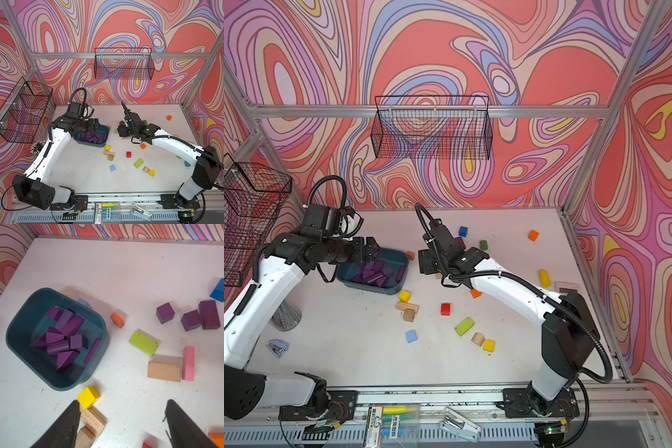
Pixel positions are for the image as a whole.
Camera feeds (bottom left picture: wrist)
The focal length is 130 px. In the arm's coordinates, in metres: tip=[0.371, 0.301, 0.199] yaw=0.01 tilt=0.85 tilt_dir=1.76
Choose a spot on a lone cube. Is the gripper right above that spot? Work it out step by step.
Lone cube: at (165, 312)
Spot straight below the gripper: (140, 395)
Offset right in the image ~ 0.064 m
Offset up in the image ~ 0.160 m
Image right, in the arm's axes = (cos(yaw), sin(yaw)) = (cos(0.01), sin(0.01)) = (1.000, 0.010)
Image up, in the arm's axes = (-sin(yaw), cos(yaw)) = (-0.010, 1.000)
Move = offset right * image right + offset up * image up = 0.064 * (1.000, 0.010) + 0.160 * (-0.010, 1.000) = (0.062, 0.161) m
Target = tip + move = (0.371, 0.301) + (0.062, 0.161) = (0.433, 0.462) m
Length of the move = sqrt(0.062**2 + 0.161**2) = 0.173 m
Lined up (within 0.02 m)? 0.173 >= 0.02, so no
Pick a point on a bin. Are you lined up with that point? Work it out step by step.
Bin: at (9, 336)
Spot straight below the gripper: (140, 395)
Offset right in the image ~ -0.312 m
Offset up in the image ~ 0.119 m
Image right, in the arm's axes = (cos(yaw), sin(yaw)) = (cos(0.01), sin(0.01)) = (1.000, 0.010)
Image up, in the arm's axes = (-sin(yaw), cos(yaw)) = (-0.010, 1.000)
Move = offset right * image right + offset up * image up = -0.312 * (1.000, 0.010) + 0.119 * (-0.010, 1.000) = (-0.313, 0.116) m
Target = tip + move = (0.371, 0.301) + (-0.313, 0.116) = (0.058, 0.417) m
Length of the move = sqrt((-0.313)**2 + 0.116**2) = 0.334 m
Lined up (within 0.02 m)? 0.334 >= 0.02, so no
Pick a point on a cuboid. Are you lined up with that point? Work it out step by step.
Cuboid: at (209, 315)
Spot straight below the gripper: (140, 395)
Offset right in the image ~ 0.156 m
Offset up in the image ~ 0.152 m
Image right, in the arm's axes = (cos(yaw), sin(yaw)) = (cos(0.01), sin(0.01)) = (1.000, 0.010)
Image up, in the arm's axes = (-sin(yaw), cos(yaw)) = (-0.010, 1.000)
Move = offset right * image right + offset up * image up = 0.156 * (1.000, 0.010) + 0.152 * (-0.010, 1.000) = (0.154, 0.154) m
Target = tip + move = (0.371, 0.301) + (0.154, 0.154) = (0.525, 0.455) m
Length of the move = sqrt(0.154**2 + 0.154**2) = 0.218 m
Lined up (within 0.02 m)? 0.218 >= 0.02, so no
